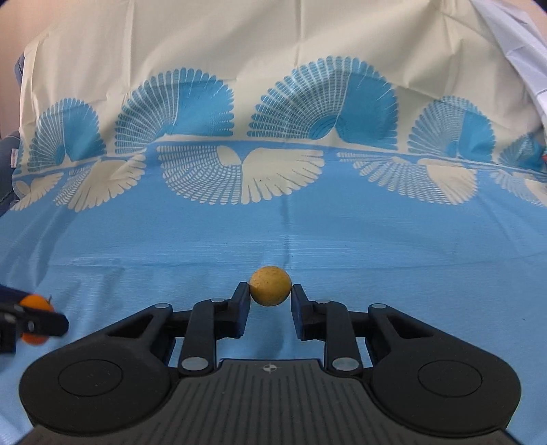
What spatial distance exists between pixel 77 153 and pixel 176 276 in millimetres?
443

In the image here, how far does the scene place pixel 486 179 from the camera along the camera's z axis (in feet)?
1.127

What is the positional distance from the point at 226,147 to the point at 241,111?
0.063m

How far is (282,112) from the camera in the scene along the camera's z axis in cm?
35.8

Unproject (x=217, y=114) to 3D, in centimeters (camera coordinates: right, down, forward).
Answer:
(-8.4, -17.8, 36.4)

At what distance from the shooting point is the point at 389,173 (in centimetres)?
35.8

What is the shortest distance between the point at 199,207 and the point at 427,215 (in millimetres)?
287

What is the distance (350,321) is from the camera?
8.1cm

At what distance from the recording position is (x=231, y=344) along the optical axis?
17.2 centimetres

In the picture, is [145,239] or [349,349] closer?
[349,349]

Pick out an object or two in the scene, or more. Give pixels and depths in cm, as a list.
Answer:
- small yellow-brown ball-shaped fruit (270, 286): 12.7 cm

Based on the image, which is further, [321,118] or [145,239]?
[321,118]

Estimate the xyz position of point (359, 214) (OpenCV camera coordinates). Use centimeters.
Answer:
(10.1, -1.8, 28.2)

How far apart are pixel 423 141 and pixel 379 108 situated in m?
0.124

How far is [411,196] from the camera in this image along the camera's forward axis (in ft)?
1.012

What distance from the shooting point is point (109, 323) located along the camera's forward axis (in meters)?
0.181

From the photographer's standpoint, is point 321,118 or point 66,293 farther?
point 321,118

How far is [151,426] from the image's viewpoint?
34 mm
